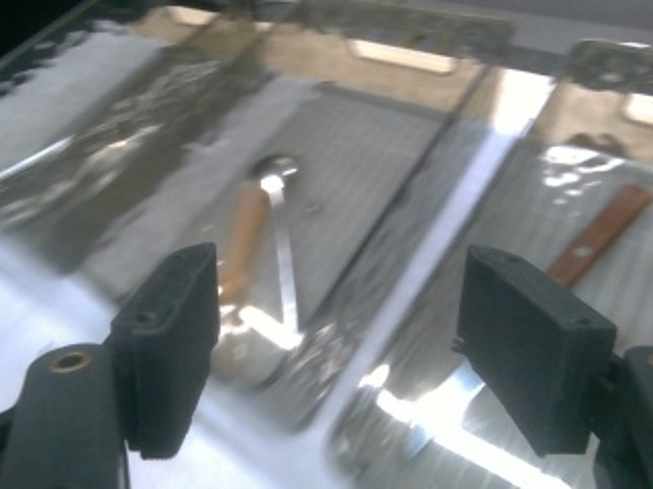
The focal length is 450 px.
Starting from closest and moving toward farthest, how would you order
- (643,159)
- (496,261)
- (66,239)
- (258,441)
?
(496,261) → (258,441) → (643,159) → (66,239)

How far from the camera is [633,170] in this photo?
29.0cm

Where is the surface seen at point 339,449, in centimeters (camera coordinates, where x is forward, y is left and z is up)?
(15.1, -0.4, -7.0)

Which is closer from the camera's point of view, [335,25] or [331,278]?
[331,278]

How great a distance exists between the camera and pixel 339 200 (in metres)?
0.307

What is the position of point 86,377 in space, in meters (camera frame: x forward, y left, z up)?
(0.060, 0.034, -0.019)

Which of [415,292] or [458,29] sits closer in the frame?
[415,292]

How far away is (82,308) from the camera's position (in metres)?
0.285

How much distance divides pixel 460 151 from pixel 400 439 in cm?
16.7

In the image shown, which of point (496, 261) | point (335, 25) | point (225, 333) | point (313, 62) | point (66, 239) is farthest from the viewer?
point (313, 62)

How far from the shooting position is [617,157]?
29.5 centimetres

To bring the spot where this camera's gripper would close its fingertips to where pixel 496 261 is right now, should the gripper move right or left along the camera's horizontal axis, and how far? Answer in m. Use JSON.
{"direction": "right", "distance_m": 0.033}

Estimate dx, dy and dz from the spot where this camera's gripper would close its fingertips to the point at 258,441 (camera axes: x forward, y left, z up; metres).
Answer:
(0.110, 0.037, -0.093)

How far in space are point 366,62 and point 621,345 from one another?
0.257 metres

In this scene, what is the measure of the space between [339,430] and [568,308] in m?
0.098

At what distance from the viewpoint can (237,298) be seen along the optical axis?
0.259 metres

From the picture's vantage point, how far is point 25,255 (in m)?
0.319

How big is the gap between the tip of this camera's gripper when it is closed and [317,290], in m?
0.156

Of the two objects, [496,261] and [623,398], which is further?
[496,261]

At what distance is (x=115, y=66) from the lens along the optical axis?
1.412 feet

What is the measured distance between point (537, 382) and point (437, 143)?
6.55 inches

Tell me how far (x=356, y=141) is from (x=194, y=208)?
0.131 metres

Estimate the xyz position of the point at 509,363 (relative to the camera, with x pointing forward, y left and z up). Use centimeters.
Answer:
(8.5, -3.4, -2.2)

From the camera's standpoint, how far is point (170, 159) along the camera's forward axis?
1.160ft

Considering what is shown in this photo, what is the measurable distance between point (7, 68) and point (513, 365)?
1.424ft

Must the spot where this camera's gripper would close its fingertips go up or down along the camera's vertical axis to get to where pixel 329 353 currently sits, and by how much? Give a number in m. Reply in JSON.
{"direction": "down", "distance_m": 0.044}

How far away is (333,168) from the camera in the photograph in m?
0.326
